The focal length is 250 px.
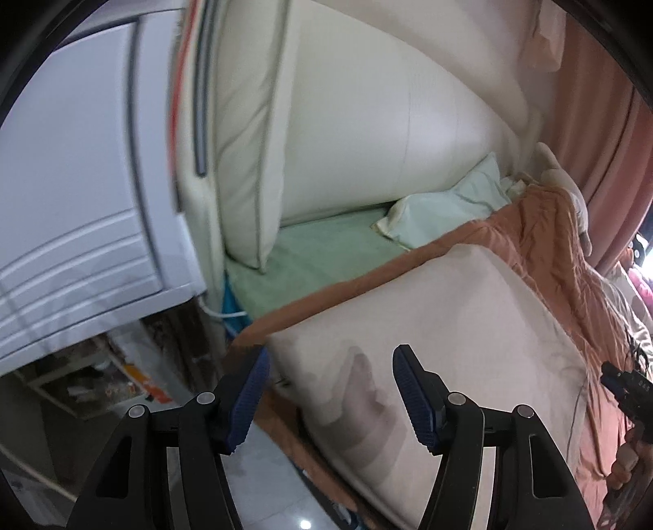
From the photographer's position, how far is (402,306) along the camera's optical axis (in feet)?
0.708

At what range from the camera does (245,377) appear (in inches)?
3.40

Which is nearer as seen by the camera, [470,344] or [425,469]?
[425,469]

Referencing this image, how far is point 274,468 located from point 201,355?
0.400m

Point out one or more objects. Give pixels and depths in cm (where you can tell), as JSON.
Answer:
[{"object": "orange blanket", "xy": [543, 228]}, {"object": "mint sheet", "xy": [326, 256], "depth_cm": 42.8}, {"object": "cream padded headboard", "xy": [367, 122], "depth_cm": 33.7}, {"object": "mint pillow", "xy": [449, 203], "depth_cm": 57.0}, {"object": "large beige garment", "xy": [449, 346], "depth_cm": 18.6}, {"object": "pink curtain", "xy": [591, 142]}]

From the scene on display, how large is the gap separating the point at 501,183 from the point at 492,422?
3.987ft

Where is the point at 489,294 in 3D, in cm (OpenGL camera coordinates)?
(19.4, -1.1, -25.6)

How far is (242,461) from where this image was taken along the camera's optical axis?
1.759ft

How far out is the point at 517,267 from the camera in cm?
46.6

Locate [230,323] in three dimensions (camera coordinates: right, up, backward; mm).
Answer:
(-139, -56, -346)

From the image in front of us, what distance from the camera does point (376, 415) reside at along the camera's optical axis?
13.8 centimetres

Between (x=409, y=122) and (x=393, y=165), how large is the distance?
3.71 inches

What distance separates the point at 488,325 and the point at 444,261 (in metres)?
0.107

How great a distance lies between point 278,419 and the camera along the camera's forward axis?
0.218m

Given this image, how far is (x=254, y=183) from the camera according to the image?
0.859ft

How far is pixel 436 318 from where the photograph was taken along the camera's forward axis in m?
0.209

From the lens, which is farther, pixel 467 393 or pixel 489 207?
pixel 489 207

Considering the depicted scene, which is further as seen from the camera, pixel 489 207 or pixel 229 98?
pixel 489 207
